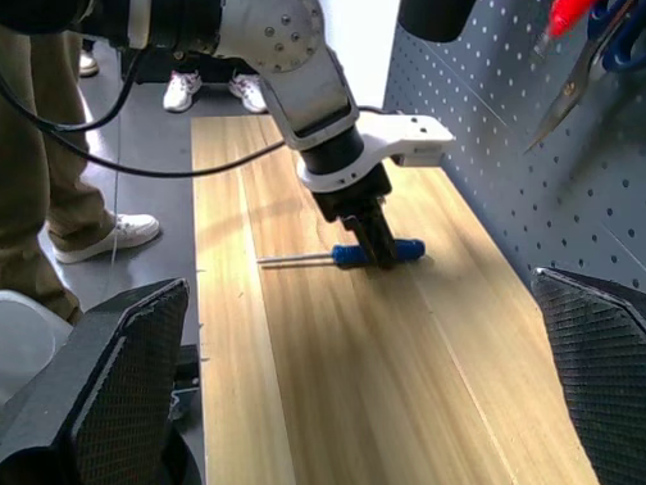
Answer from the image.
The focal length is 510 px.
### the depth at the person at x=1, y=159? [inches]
32.2 inches

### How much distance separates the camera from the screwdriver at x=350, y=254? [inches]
17.8 inches

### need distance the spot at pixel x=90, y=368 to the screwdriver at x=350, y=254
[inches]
15.4 inches

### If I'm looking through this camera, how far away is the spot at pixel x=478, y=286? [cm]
45.0 centimetres

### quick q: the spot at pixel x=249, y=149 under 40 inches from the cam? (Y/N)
Y

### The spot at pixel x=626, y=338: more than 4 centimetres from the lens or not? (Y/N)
Y

